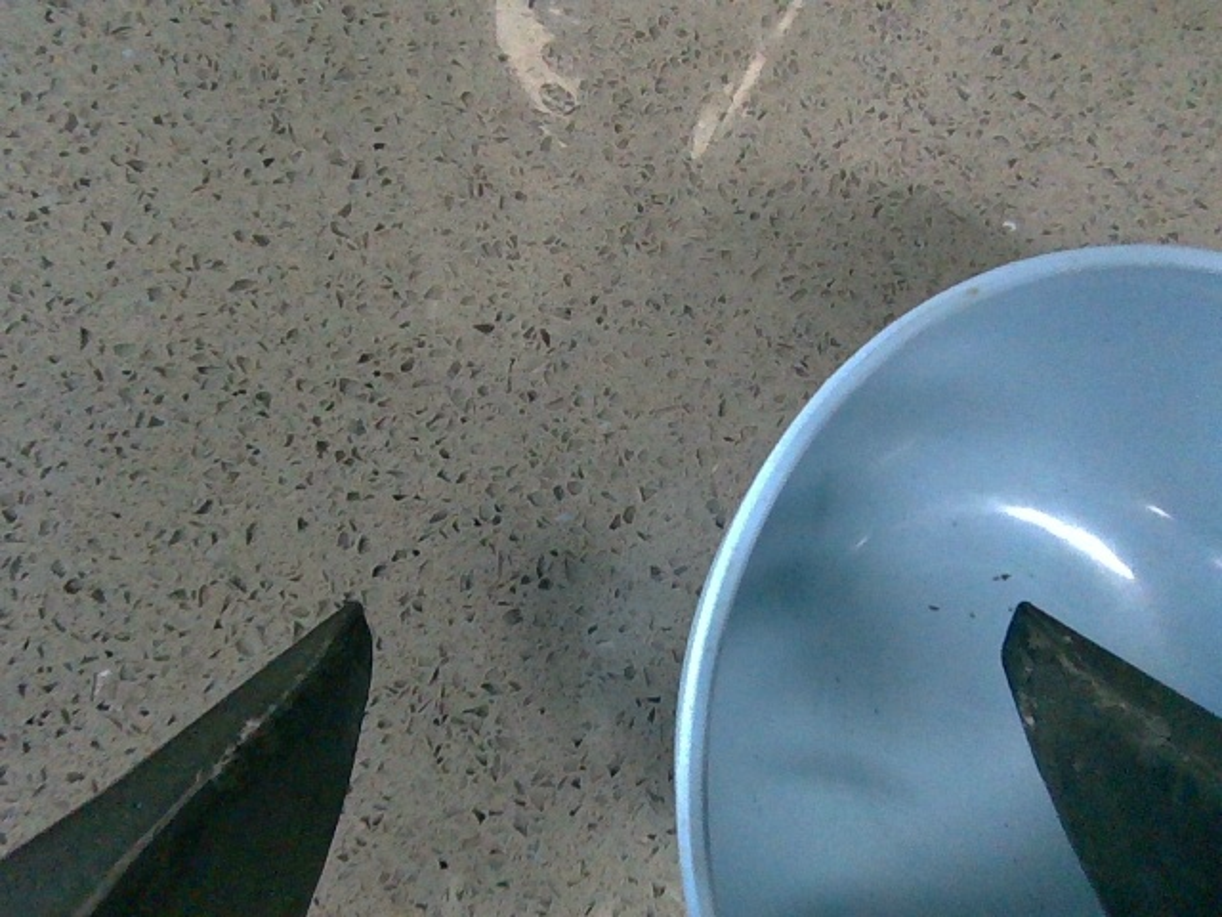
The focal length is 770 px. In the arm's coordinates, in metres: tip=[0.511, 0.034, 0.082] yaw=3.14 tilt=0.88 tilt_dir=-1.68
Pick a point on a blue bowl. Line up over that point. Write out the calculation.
Blue bowl: pixel (1016, 447)
Spot straight below the gripper: (677, 630)
Offset right in the image: about 0.068 m
Offset up in the image: about 0.038 m
Image right, in the arm's axes = (cos(yaw), sin(yaw)) = (cos(3.14), sin(3.14)) = (-1.000, 0.002)
Image up, in the arm's axes = (-sin(yaw), cos(yaw)) = (-0.002, -1.000)
Move = offset right * image right + offset up * image up = 0.068 * (-1.000, 0.002) + 0.038 * (-0.002, -1.000) = (-0.068, -0.038) m
New position = tip + move = (0.511, 0.034) + (-0.068, -0.038) = (0.443, -0.004) m
Distance to move = sqrt((-0.068)^2 + (-0.038)^2) = 0.078 m
Already lined up (within 0.02 m)? 0.078 >= 0.02, so no
